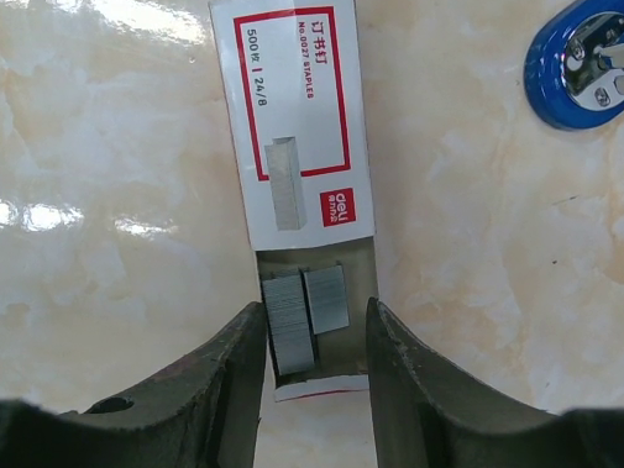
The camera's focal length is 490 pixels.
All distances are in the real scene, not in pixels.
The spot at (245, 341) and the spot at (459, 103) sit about 10.0 centimetres from each other.
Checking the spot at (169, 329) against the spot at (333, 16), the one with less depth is the spot at (333, 16).
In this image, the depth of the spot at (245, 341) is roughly 11.0 centimetres.
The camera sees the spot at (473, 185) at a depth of 16.0 centimetres.
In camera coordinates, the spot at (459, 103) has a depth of 15.3 centimetres.
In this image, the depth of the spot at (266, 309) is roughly 15.2 centimetres.
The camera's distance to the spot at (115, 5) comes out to 13.7 centimetres.
